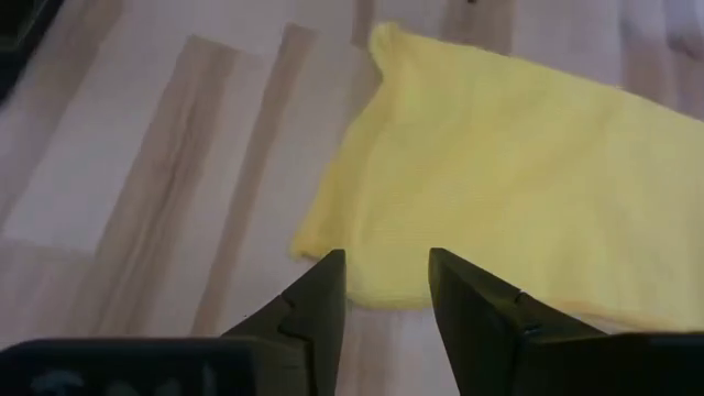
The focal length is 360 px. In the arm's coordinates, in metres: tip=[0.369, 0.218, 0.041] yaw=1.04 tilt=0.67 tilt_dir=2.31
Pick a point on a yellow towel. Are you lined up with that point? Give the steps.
Yellow towel: pixel (509, 164)
Spot straight below the gripper: (348, 271)
Gap right in the picture ≈ 0.089 m
Gap up in the picture ≈ 0.058 m
Picture right, in the arm's axes = (cos(yaw), sin(yaw)) = (cos(1.04), sin(1.04)) = (0.506, 0.862)
Picture up, in the arm's axes = (-sin(yaw), cos(yaw)) = (-0.862, 0.506)
Move = gap right · picture right + gap up · picture up = 0.089 · (0.506, 0.862) + 0.058 · (-0.862, 0.506) = (-0.005, 0.106) m
Goal = tip + move = (0.369, 0.218) + (-0.005, 0.106) = (0.364, 0.324) m
Distance to move = √((-0.005)² + 0.106²) = 0.106 m
Lined up (within 0.02 m)? 0.106 ≥ 0.02, so no
